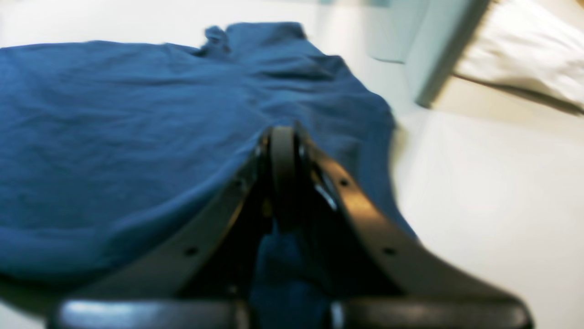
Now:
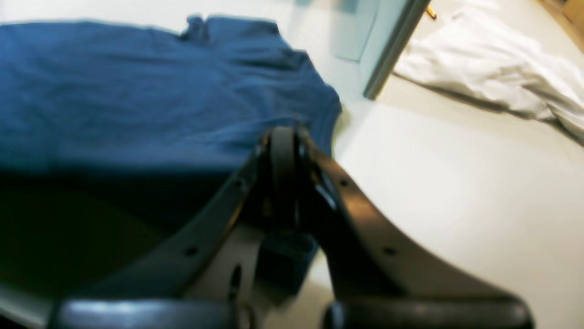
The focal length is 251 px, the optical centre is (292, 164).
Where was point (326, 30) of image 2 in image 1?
[359, 30]
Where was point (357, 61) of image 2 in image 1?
[402, 62]
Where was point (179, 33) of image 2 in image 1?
[197, 49]
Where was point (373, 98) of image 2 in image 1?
[429, 106]
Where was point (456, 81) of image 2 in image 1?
[529, 76]
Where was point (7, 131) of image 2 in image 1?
[6, 179]
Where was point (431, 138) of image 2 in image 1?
[510, 151]
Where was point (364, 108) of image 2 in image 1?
[420, 119]
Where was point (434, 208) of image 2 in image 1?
[535, 248]
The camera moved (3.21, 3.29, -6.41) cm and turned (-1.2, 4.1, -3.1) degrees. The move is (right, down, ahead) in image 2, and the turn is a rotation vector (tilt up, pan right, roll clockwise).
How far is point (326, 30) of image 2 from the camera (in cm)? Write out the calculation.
In image 1: (359, 30)
Lens distortion: small
Corrected for the turn = (359, 30) rotated by (1.2, -4.1, 3.1) degrees = (348, 29)
Parallax in x = 348 - 326 = 22 px
Pixels from centre = 348 - 292 = 56 px
Depth = (focal length * move right - pixels from centre * move ahead) / parallax = (251 * 3.21 - 56 * (-6.41)) / 22 = (805.71 - (-358.96)) / 22 = 1164.67 / 22 = 52.9 cm
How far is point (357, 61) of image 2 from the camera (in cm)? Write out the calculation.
In image 1: (402, 62)
Lens distortion: small
Corrected for the turn = (402, 62) rotated by (1.2, -4.1, 3.1) degrees = (387, 64)
Parallax in x = 387 - 357 = 30 px
Pixels from centre = 387 - 292 = 95 px
Depth = (focal length * move right - pixels from centre * move ahead) / parallax = (251 * 3.21 - 95 * (-6.41)) / 30 = (805.71 - (-608.95)) / 30 = 1414.66 / 30 = 47.2 cm
